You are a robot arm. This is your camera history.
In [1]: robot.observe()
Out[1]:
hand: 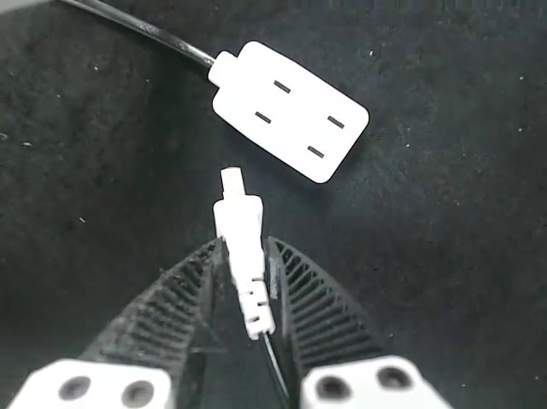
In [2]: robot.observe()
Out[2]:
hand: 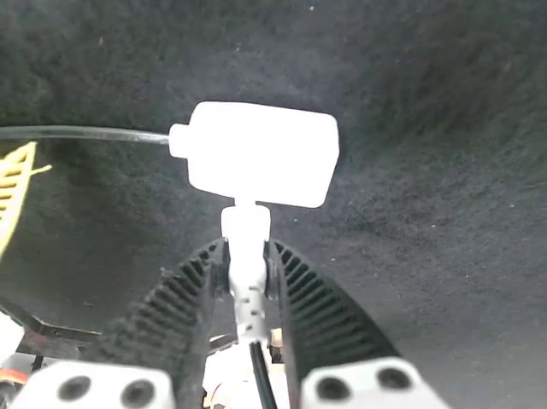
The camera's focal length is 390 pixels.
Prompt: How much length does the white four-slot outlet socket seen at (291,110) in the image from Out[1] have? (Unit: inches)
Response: 2.2 inches

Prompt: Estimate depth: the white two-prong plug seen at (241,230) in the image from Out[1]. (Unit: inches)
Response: 4.8 inches

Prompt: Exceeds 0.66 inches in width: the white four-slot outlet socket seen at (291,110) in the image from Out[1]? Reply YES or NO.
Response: YES

